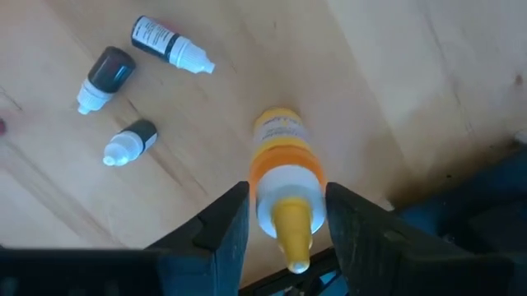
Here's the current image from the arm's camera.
[request] What planar nudge makes the fingers point straight at the orange bottle near (280,178)?
[reply] left: 4 mm; up: 9 mm
[request] Need depth of the orange bottle near (280,178) from the camera.
[reply] 102 mm
